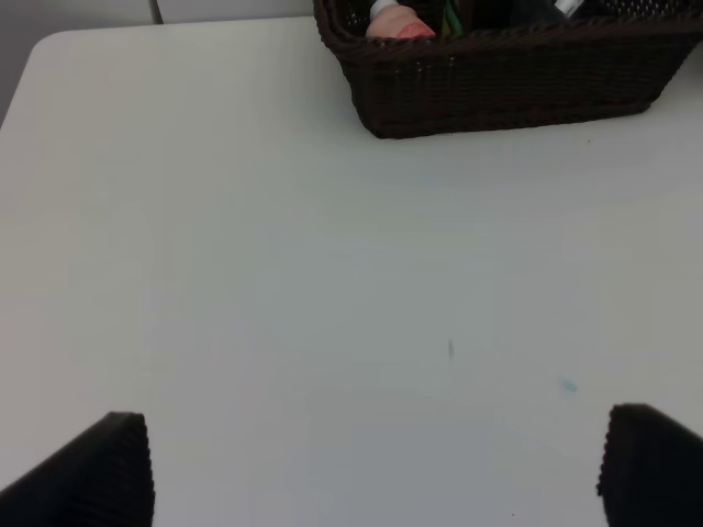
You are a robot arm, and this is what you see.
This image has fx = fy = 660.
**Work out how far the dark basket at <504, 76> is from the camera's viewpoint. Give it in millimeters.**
Measured from the camera, the dark basket at <504, 76> is 460 millimeters away.

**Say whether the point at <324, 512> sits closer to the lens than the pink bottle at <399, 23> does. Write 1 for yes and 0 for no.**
1

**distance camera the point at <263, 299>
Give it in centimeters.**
The point at <263, 299> sits 42.9 centimeters from the camera.

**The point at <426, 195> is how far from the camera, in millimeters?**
The camera is separated from the point at <426, 195> by 486 millimeters.

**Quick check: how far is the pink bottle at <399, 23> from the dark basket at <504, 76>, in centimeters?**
Straight-line distance, the pink bottle at <399, 23> to the dark basket at <504, 76>: 8.8 centimeters.

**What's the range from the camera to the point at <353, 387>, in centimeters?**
The camera is separated from the point at <353, 387> by 39.0 centimeters.

